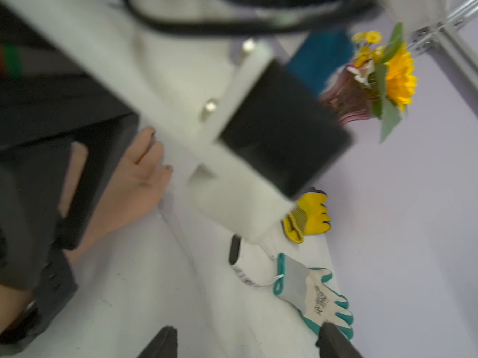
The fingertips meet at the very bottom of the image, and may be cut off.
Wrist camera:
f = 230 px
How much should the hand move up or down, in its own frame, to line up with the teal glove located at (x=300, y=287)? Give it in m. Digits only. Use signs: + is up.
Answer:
-0.204
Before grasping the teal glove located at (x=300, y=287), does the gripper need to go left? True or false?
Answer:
False
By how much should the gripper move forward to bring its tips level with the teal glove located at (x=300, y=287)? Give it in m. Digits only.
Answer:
0.230
